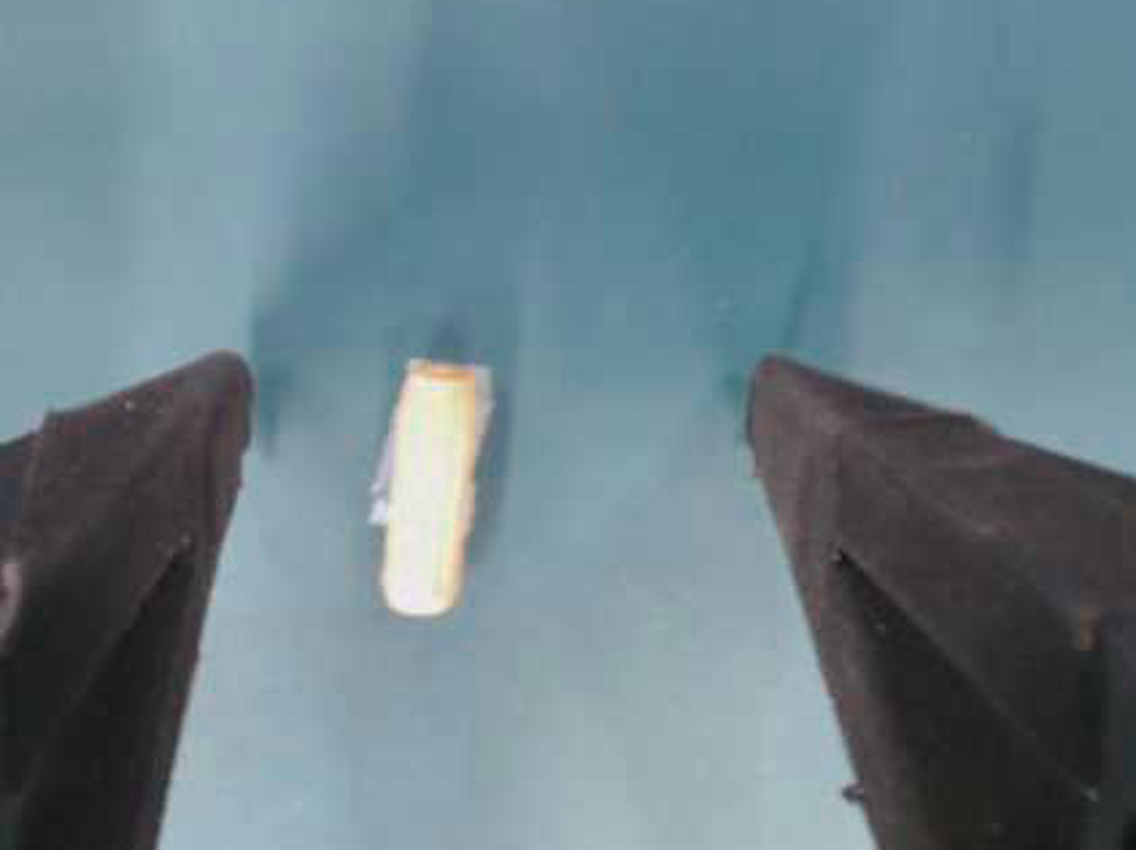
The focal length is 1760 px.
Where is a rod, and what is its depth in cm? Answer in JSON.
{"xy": [427, 487], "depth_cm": 16.0}
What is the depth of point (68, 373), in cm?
16.1
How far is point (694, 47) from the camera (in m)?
0.154
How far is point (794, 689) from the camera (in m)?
0.172
